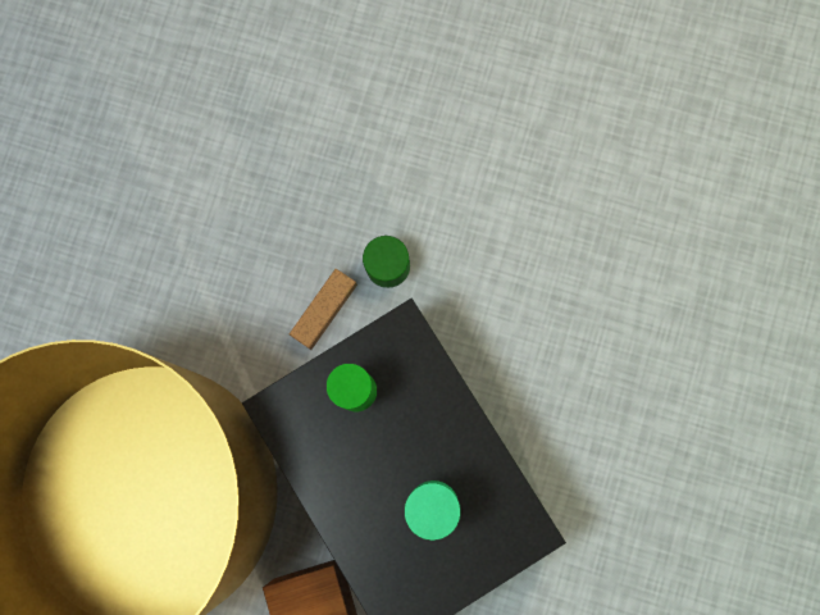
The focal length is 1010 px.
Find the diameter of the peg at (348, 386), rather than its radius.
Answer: 2.3 cm
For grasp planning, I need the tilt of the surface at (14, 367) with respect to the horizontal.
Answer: 89 deg
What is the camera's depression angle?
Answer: 82 deg
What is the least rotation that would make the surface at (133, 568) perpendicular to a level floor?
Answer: 90 deg
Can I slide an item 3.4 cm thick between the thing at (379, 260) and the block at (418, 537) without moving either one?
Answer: No
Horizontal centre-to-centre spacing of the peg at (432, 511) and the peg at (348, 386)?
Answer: 7.7 cm
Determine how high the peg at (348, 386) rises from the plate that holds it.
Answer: 4.5 cm
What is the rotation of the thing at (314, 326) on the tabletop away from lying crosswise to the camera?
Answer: 55 deg
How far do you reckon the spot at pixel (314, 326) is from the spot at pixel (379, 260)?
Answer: 5.8 cm
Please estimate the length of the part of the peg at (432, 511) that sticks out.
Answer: 5.0 cm
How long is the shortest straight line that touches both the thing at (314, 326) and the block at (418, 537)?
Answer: 1.5 cm
